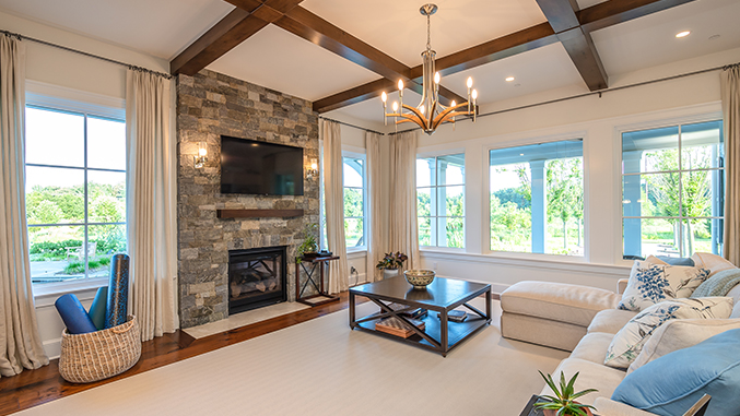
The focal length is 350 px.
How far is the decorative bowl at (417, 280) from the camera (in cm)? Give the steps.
Endpoints: (404, 275), (435, 274)
Actual size ≈ 30.0 cm
Apparent size = √((435 − 404)² + (275 − 274)²) = 31 px
Distance from the camera = focal length × actual size / apparent size = 350 × 30.0 / 31 = 338.7 cm
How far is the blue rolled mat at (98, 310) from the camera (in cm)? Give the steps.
Endpoints: (101, 286), (97, 330)
Actual size ≈ 35.9 cm
Apparent size = √((101 − 97)² + (330 − 286)²) = 44 px
Distance from the camera = focal length × actual size / apparent size = 350 × 35.9 / 44 = 285.6 cm
